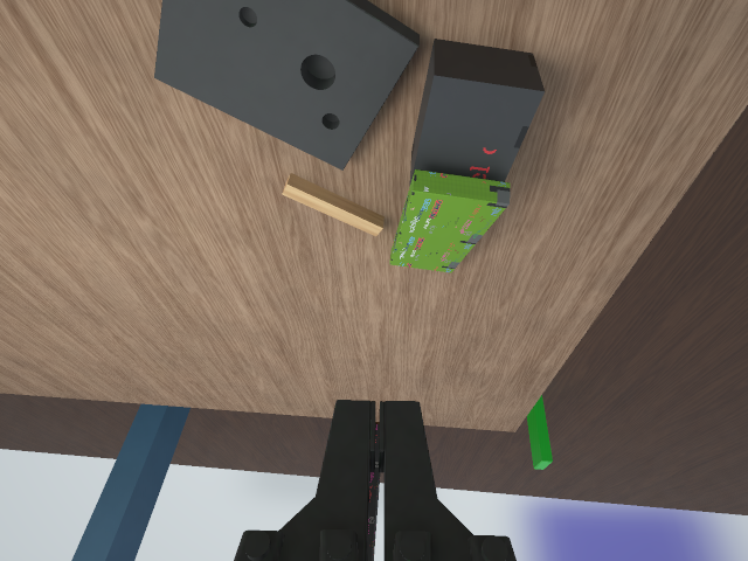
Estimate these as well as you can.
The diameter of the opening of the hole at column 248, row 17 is 0.9cm.
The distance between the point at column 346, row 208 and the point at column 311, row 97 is 8.7cm.
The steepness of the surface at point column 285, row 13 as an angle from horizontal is 0 deg.
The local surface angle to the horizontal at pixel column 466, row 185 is 69 deg.
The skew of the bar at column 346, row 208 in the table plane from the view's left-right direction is 29 deg.
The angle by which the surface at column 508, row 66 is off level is 90 deg.
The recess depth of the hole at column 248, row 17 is 0.5cm.
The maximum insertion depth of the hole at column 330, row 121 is 0.8cm.
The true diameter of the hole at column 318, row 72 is 1.9cm.
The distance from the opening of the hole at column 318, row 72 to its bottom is 1.2cm.
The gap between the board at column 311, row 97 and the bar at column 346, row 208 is 3.2cm.
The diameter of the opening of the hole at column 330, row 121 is 1.0cm.
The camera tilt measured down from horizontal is 37 deg.
